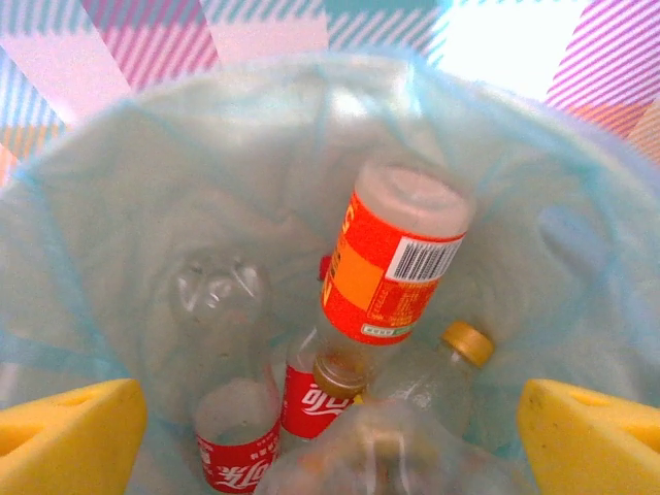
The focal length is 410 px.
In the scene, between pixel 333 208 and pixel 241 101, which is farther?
pixel 333 208

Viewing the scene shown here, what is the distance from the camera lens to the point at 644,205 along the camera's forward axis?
128 millimetres

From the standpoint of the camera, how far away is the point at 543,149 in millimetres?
155

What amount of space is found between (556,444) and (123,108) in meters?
0.194

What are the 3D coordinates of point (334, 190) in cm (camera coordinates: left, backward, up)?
(-0.6, -24.7, 3.6)

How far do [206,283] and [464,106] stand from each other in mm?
161

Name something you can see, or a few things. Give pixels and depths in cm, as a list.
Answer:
- orange-labelled bottle [397,263]: 18.5 cm
- bin [124,207]: 19.8 cm

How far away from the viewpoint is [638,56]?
0.980 feet

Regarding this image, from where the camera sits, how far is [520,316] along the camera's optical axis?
0.658ft

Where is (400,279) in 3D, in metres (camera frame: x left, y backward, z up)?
(-0.035, -0.189, -0.014)

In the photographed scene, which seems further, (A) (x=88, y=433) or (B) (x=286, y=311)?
(B) (x=286, y=311)

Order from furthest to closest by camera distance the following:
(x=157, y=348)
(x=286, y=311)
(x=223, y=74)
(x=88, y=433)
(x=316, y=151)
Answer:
1. (x=286, y=311)
2. (x=157, y=348)
3. (x=316, y=151)
4. (x=223, y=74)
5. (x=88, y=433)

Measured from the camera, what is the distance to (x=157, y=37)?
30.7cm

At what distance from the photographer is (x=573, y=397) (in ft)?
0.259

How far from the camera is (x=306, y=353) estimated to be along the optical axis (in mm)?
279

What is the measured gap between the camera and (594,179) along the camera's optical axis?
0.466 feet

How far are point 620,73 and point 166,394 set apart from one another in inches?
16.04

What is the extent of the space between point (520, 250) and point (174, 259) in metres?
0.186
